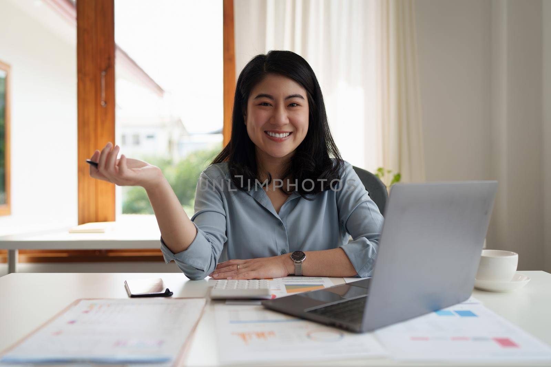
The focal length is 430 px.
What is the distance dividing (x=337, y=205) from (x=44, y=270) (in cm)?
202

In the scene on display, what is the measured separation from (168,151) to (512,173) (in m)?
2.17

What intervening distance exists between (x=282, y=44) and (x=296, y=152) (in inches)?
52.4

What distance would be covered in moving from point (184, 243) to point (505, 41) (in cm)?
232

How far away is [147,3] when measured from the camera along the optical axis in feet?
8.93

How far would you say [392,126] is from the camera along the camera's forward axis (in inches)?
103

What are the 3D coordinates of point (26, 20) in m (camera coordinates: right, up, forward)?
(-2.10, 1.38, 3.63)

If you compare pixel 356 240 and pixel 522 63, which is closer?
pixel 356 240

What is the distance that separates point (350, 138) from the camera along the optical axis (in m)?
2.63

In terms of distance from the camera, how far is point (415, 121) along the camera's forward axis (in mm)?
2602

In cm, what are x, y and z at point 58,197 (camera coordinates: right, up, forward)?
(-194, -13, 385)

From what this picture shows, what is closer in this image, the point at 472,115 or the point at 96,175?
the point at 96,175

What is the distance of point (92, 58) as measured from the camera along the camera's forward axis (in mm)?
2619

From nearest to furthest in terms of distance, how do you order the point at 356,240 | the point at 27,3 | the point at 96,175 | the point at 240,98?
the point at 96,175 < the point at 356,240 < the point at 240,98 < the point at 27,3

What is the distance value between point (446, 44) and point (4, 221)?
3500 millimetres

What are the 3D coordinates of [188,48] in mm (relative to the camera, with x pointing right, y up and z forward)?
(-555, 865, 2756)

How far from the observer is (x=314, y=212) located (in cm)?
139

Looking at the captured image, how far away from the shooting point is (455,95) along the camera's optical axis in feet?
8.71

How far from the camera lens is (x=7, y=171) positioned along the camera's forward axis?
3.43 metres

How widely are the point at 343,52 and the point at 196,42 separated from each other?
0.93 m

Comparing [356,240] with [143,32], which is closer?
[356,240]

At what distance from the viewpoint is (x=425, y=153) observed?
2707 mm

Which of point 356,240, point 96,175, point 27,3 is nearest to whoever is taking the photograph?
point 96,175
